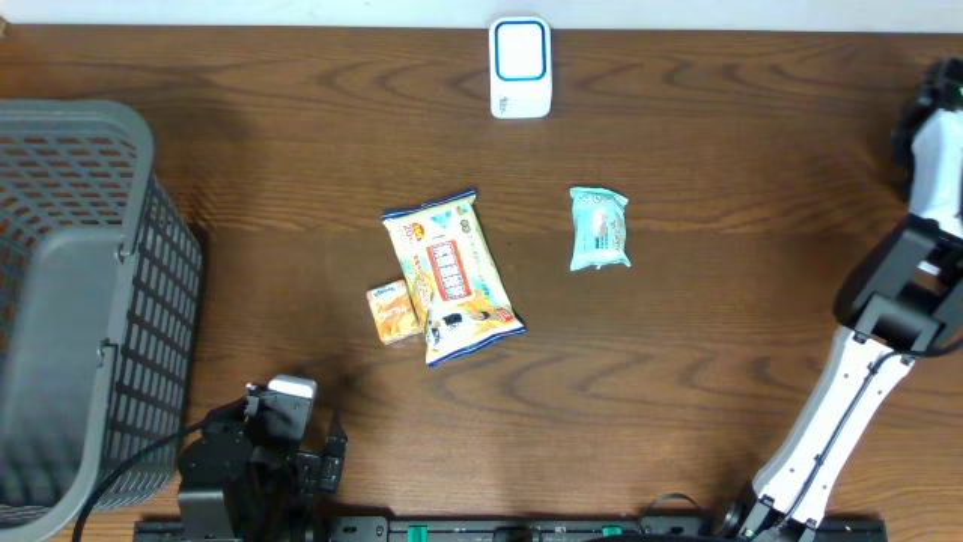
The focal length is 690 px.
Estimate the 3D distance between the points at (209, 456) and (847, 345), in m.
0.589
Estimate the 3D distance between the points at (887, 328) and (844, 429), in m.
0.106
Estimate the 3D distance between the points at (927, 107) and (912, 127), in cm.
4.3
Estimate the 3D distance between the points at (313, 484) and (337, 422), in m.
0.072
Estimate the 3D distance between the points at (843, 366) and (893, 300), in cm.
7.7
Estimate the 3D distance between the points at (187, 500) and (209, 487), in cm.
1.8
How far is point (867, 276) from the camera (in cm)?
66.0
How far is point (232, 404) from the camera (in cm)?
69.0
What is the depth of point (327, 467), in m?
0.689
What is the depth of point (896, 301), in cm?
64.8
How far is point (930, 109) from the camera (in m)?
0.744
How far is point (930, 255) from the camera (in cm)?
61.4
